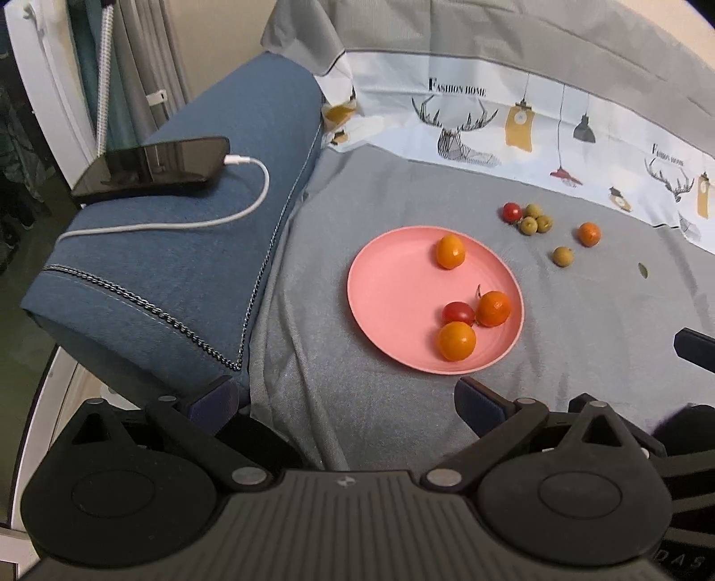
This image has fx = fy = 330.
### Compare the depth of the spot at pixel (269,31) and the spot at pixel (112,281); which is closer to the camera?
the spot at pixel (112,281)

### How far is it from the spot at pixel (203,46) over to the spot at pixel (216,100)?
approx. 61.3 cm

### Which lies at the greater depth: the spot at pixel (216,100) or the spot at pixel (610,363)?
the spot at pixel (216,100)

